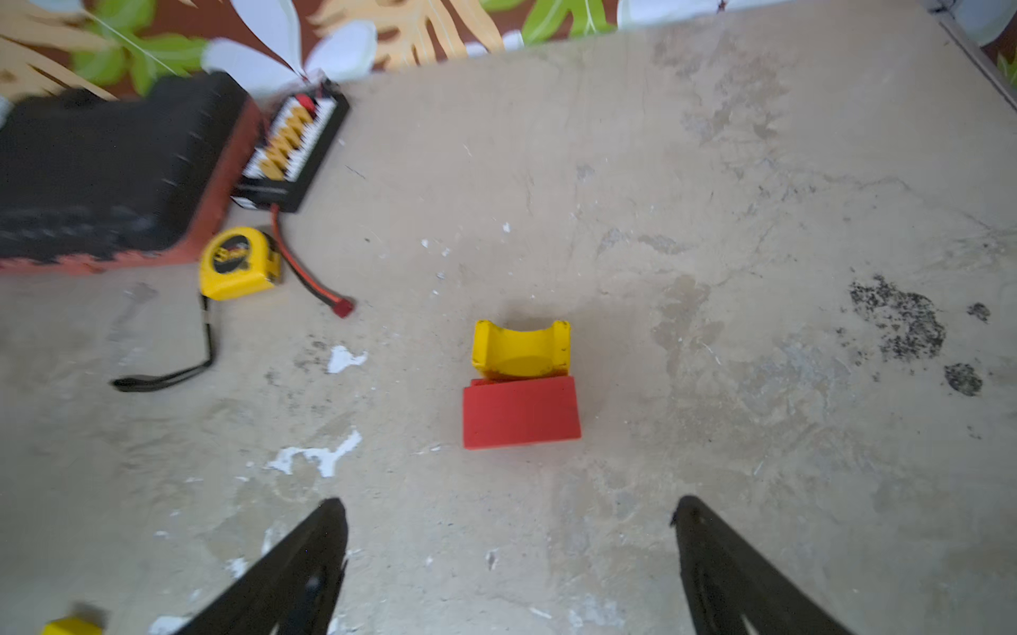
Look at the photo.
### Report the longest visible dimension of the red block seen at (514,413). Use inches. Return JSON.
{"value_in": 2.3}

